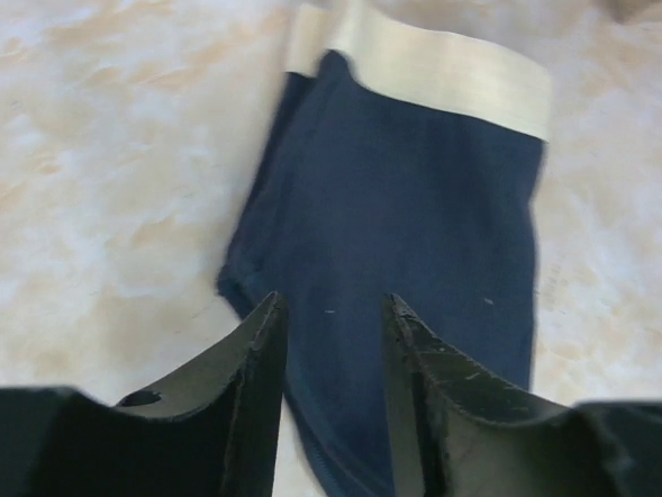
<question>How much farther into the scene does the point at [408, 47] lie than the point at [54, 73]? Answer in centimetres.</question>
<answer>3.9 cm.</answer>
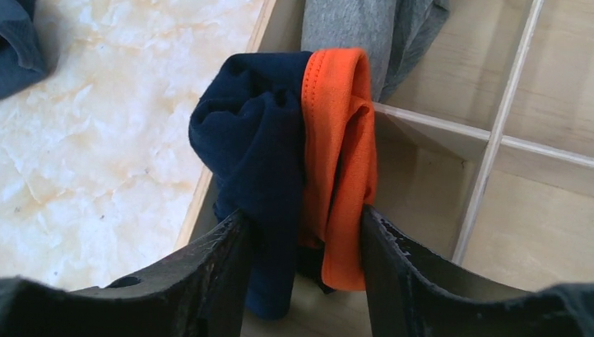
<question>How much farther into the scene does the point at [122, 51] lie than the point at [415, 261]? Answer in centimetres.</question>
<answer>18.1 cm.</answer>
